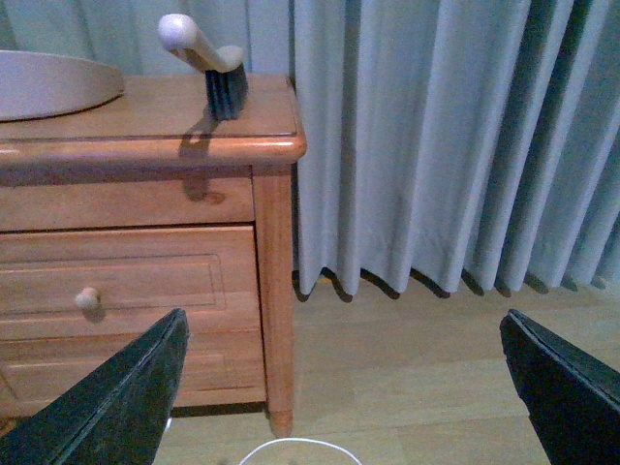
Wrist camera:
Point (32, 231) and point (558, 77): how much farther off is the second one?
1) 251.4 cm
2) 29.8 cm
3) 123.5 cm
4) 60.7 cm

2)

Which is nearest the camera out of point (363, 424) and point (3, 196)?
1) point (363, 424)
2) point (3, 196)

2)

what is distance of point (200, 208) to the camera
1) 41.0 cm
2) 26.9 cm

1)

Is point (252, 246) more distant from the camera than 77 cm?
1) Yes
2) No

2)

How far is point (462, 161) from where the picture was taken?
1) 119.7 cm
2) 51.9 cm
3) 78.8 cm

3)

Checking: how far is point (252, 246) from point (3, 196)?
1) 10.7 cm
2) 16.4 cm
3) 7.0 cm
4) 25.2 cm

4)

